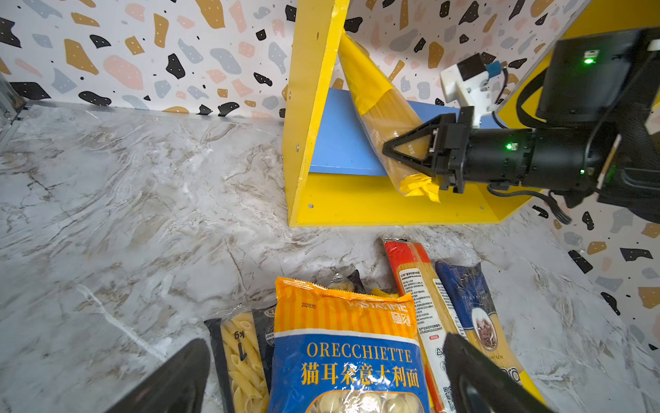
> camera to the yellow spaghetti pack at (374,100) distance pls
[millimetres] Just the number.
345
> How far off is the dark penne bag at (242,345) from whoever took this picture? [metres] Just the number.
0.264
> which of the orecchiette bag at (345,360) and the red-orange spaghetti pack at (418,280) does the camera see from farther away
red-orange spaghetti pack
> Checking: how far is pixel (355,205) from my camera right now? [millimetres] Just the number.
481
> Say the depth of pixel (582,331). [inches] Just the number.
18.0
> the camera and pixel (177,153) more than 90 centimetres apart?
no
